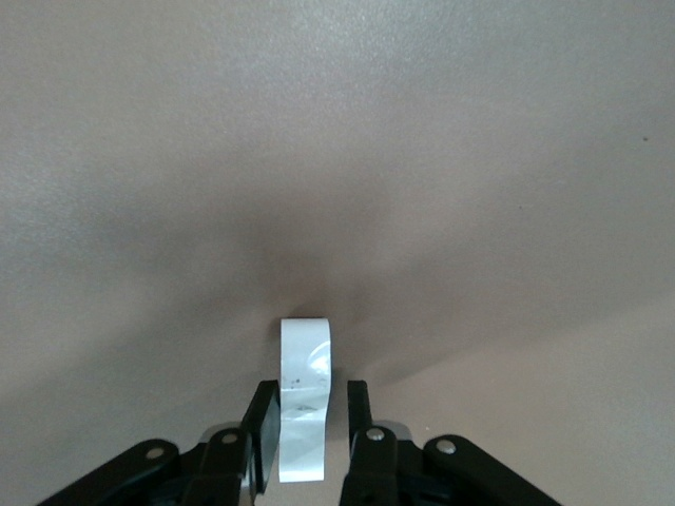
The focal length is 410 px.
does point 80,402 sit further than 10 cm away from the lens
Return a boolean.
true
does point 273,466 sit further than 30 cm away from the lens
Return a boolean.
false
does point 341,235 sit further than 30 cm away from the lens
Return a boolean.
false
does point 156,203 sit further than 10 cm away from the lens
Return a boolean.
true
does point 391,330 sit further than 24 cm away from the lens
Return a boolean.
false
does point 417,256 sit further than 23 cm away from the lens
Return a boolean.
false
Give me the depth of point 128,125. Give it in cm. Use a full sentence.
Along the camera's viewing axis, point 128,125 is 13.6 cm out.
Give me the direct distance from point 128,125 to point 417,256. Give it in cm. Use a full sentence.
The direct distance between point 128,125 and point 417,256 works out to 11.4 cm.
